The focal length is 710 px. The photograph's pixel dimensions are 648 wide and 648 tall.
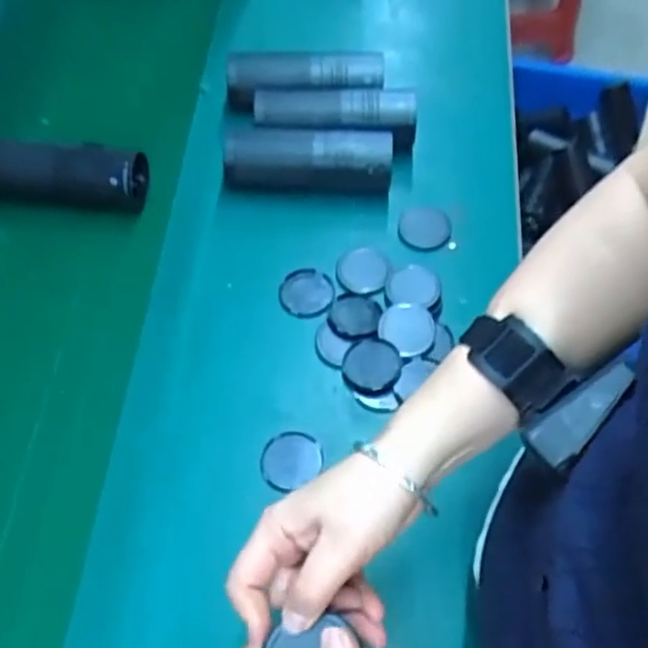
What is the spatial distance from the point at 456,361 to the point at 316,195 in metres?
0.374

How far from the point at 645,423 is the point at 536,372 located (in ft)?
0.531

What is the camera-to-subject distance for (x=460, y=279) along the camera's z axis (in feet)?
2.202

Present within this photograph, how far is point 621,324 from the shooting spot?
36.8cm

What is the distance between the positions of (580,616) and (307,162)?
1.675 ft

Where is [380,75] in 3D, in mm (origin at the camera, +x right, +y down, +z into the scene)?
(59, -254, 740)

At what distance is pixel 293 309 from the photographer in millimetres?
648

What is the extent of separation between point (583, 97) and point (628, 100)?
108 mm

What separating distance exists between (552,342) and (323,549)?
16.1cm

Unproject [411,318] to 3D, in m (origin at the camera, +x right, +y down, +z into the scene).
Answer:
(0.079, -0.005, 0.632)

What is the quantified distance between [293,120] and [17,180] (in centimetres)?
26.9

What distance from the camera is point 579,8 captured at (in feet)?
6.453

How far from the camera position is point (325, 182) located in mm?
711

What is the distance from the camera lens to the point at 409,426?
38.2 centimetres

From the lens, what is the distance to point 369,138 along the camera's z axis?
69.2 cm

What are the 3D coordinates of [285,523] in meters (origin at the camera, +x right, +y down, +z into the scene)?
(-0.020, 0.105, 0.370)

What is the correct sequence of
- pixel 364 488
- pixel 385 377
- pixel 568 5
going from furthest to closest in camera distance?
pixel 568 5 → pixel 385 377 → pixel 364 488

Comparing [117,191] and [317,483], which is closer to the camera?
[317,483]

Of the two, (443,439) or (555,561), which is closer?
(555,561)

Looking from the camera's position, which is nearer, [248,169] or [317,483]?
[317,483]

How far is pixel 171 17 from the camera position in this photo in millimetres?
1089

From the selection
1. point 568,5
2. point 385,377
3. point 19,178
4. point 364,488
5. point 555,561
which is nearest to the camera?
point 555,561

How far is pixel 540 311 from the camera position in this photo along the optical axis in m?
0.370
